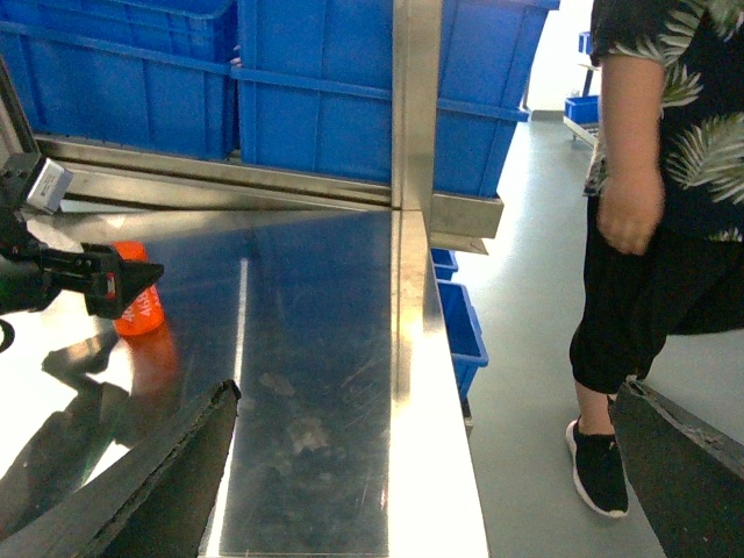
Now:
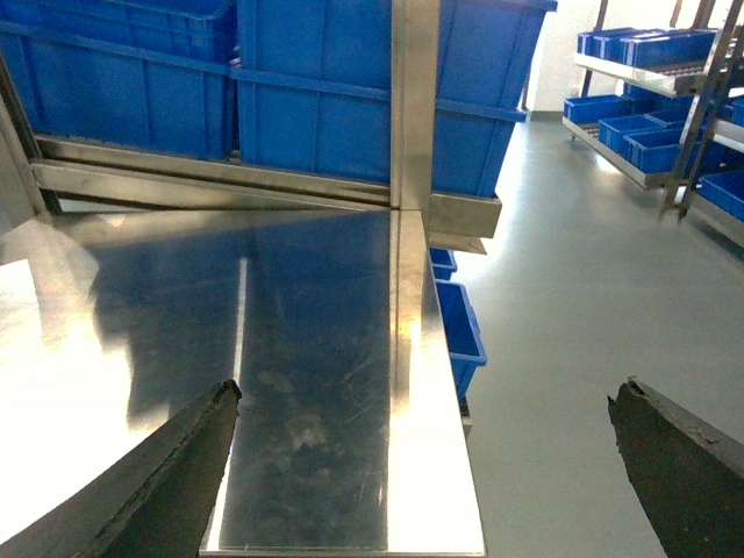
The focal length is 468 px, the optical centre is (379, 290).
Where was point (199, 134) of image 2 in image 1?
[199, 134]
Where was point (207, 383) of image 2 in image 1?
[206, 384]
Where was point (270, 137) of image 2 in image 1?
[270, 137]
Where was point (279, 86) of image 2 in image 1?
[280, 86]
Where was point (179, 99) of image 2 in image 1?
[179, 99]
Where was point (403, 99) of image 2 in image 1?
[405, 99]
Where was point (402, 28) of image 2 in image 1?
[404, 27]
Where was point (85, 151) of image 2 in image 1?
[85, 151]
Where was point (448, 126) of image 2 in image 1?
[449, 125]
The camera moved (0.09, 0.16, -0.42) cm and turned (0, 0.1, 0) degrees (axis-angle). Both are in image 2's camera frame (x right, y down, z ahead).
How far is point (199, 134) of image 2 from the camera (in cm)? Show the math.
Same point in image 1: (199, 134)
Lens distortion: small
With the camera's turn undone = (199, 134) rotated by (0, -0.1, 0) degrees = (198, 134)
Disparity in x = 198 - 199 = -1 px, too small to triangulate
Estimated depth ≈ 83.6 cm
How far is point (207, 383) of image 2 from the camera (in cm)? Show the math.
Same point in image 1: (206, 384)
Lens distortion: small
With the camera's turn undone = (206, 384) rotated by (0, -0.1, 0) degrees = (205, 384)
Disparity in x = 205 - 207 = -2 px, too small to triangulate
Estimated depth ≈ 40.8 cm
